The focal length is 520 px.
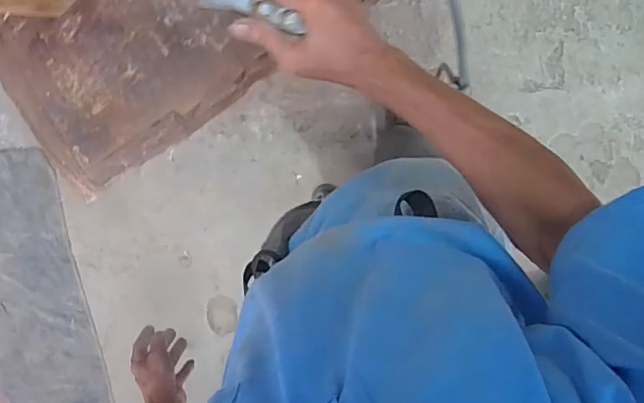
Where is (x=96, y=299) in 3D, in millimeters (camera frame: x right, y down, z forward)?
(-709, 324, 1520)

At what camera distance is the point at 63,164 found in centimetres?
72.1

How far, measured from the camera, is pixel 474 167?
39.2cm

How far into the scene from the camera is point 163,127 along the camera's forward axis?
695mm

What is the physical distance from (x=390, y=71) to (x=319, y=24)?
6.8 cm

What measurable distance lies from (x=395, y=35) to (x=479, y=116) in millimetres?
913

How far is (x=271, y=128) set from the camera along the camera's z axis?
1.325m

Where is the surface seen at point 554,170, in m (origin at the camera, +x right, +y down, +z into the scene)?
(0.182, -0.021, 0.369)

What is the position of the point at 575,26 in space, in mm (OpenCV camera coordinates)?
(691, -423, 1176)

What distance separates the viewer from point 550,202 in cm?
37.0

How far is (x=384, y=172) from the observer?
610mm

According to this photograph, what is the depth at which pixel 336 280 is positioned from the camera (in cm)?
39.9

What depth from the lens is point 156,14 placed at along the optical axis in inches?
25.58

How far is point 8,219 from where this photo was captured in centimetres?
147.5
